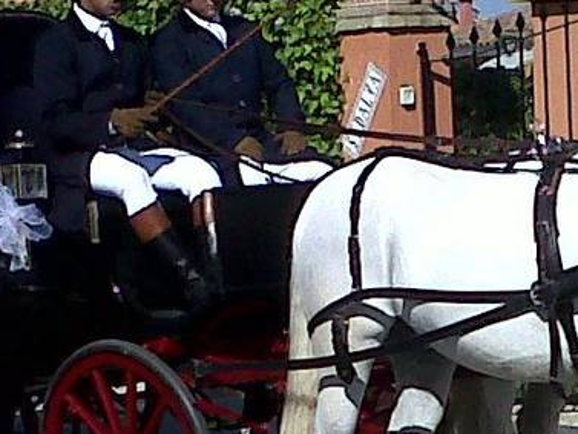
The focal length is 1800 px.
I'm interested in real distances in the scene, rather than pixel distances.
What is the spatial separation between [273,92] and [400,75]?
1975 mm

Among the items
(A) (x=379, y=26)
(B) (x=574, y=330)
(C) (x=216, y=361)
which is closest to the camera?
(B) (x=574, y=330)

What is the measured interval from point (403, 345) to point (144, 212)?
1293 millimetres

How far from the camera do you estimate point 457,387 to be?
6784mm

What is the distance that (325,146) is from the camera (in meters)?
10.8

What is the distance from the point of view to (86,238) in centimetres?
708

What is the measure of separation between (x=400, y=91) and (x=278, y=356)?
2.84 meters

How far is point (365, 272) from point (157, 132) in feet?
4.78

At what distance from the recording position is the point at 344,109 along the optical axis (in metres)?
10.3

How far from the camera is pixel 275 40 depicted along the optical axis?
1066 centimetres

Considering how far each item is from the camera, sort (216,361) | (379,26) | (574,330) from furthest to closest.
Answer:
(379,26), (216,361), (574,330)

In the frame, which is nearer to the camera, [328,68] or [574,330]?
[574,330]

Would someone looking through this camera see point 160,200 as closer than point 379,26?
Yes

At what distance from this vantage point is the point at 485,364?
5997 millimetres

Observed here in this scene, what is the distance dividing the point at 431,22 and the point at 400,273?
3.73 meters

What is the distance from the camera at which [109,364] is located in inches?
266

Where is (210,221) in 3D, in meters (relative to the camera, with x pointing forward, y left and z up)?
(6.97, 0.30, -0.02)

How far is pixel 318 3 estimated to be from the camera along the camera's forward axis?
1047 cm

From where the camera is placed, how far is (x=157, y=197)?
696 centimetres

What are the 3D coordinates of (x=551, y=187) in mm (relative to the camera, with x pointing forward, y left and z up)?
(5758, -840, 94)

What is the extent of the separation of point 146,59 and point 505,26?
66.4 ft

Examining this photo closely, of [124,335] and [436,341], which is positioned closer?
[436,341]

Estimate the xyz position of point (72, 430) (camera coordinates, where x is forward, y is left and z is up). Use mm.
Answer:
(7553, 907, -894)
